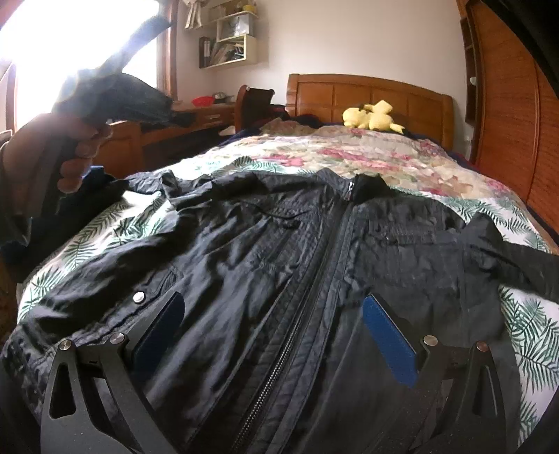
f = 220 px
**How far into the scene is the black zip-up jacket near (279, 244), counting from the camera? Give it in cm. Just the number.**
29.6

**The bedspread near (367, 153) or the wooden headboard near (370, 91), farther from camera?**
wooden headboard

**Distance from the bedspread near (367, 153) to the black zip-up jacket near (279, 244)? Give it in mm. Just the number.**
858

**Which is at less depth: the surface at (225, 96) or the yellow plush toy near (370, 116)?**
yellow plush toy near (370, 116)

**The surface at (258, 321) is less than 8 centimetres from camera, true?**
No

